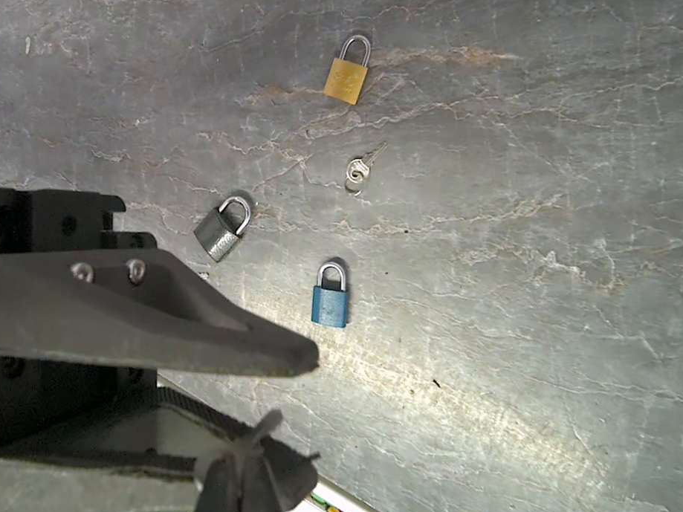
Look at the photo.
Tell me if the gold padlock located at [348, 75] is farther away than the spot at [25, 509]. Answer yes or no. Yes
